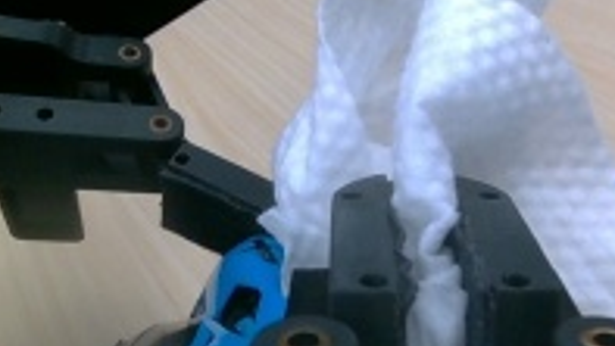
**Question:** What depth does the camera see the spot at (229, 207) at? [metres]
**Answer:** 0.140

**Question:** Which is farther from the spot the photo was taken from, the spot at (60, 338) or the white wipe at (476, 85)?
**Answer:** spot at (60, 338)

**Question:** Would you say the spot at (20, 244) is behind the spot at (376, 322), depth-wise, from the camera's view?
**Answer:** yes

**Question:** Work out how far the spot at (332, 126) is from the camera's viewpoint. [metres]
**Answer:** 0.103

